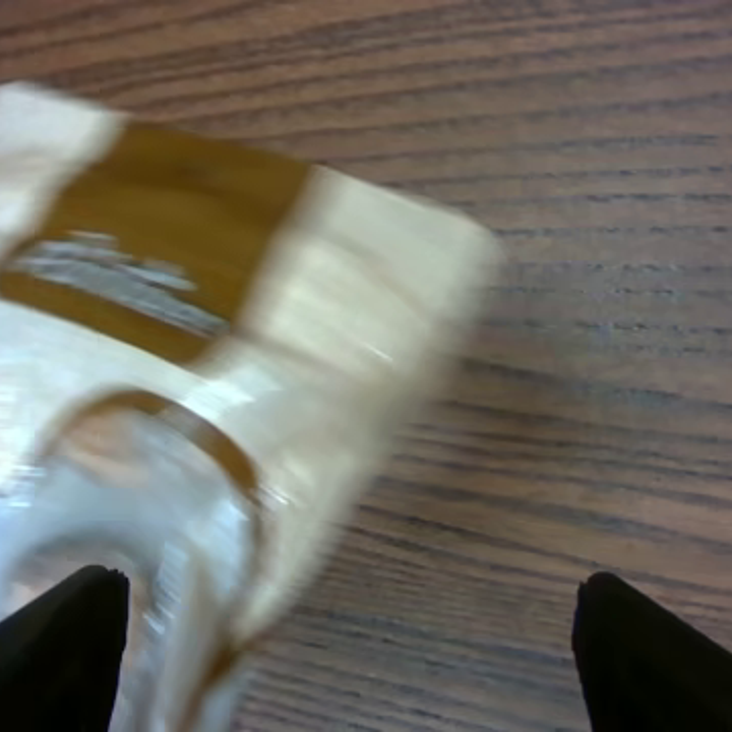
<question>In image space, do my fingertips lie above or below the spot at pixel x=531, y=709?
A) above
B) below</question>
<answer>A) above</answer>
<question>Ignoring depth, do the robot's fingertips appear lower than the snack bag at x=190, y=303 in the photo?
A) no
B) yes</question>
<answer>B) yes</answer>
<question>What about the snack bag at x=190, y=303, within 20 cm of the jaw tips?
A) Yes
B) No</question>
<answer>A) Yes</answer>
